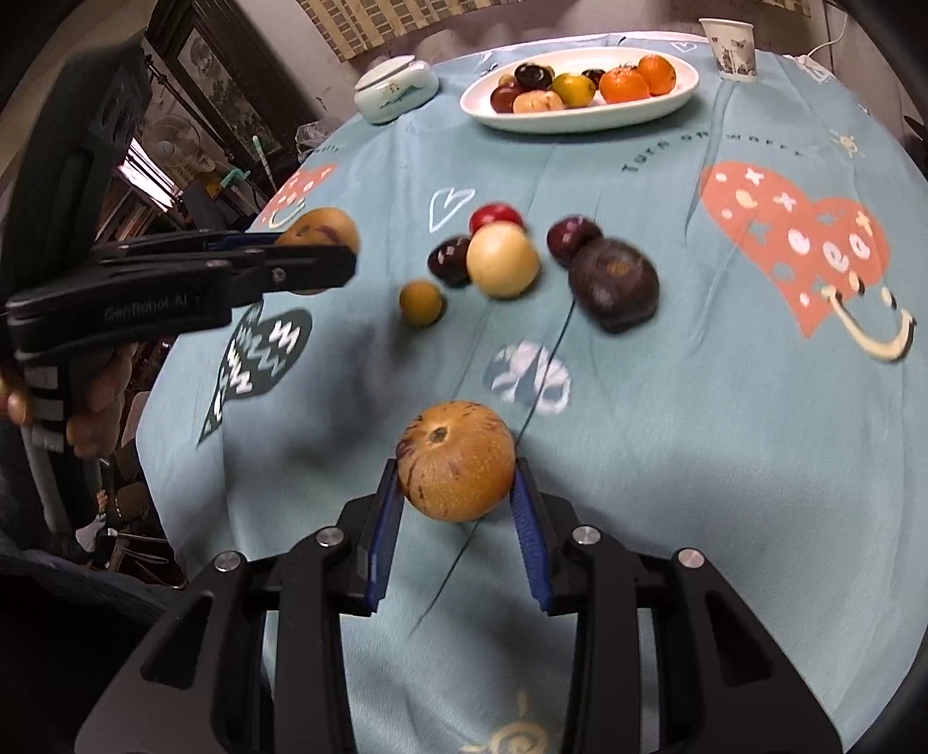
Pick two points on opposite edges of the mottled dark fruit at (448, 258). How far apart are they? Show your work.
Real size ≈ 2.8 cm
Edges: (448, 238), (449, 286)
Apparent size = √((449 - 448)² + (286 - 238)²) = 48 px
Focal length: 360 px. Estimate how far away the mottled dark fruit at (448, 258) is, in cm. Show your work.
Depth = focal length · real size / apparent size = 360 · 2.8 / 48 = 21.0 cm
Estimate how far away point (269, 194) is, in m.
1.524
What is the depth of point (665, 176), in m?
0.181
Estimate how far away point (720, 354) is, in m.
0.128
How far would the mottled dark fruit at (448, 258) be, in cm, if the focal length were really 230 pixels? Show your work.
Depth = focal length · real size / apparent size = 230 · 2.8 / 48 = 13.4 cm
